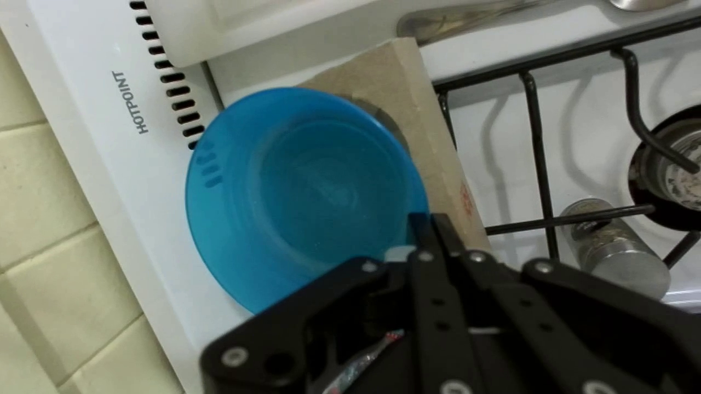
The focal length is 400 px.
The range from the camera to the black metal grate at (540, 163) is 28.5 centimetres.
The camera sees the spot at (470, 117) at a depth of 32.5 centimetres.
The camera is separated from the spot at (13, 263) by 25.4 centimetres.
